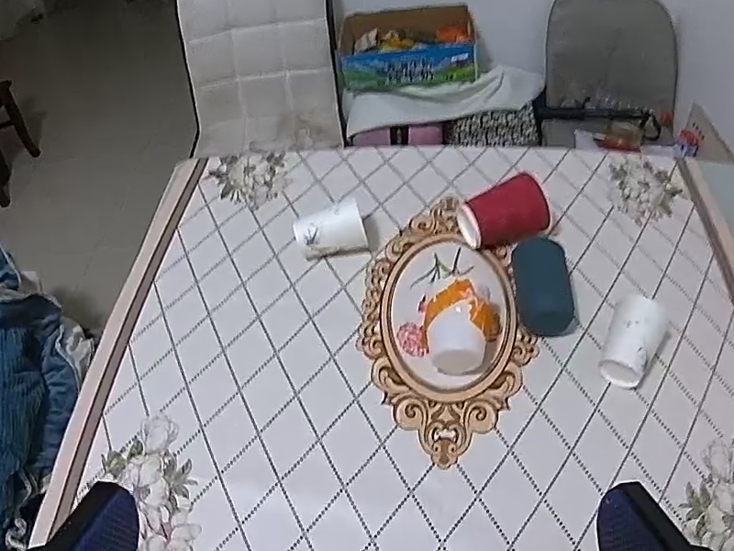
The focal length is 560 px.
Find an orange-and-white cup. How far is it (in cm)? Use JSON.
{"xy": [459, 331], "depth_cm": 59.2}
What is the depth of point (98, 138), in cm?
237.4
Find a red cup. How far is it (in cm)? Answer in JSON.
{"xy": [506, 223], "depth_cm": 69.8}
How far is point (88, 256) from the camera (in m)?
1.871
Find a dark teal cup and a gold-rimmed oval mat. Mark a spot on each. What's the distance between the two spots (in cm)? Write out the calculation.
Dark teal cup: at (542, 283), depth ≈ 63.0 cm
Gold-rimmed oval mat: at (406, 383), depth ≈ 63.0 cm
Difference in the image plane ≈ 19.6 cm
Depth difference = 63.0 − 63.0 = 0.0 cm
Distance = √(difference in the image plane² + depth difference²) = √(19.6² + 0.0²) = 19.6 cm
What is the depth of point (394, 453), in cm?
57.9
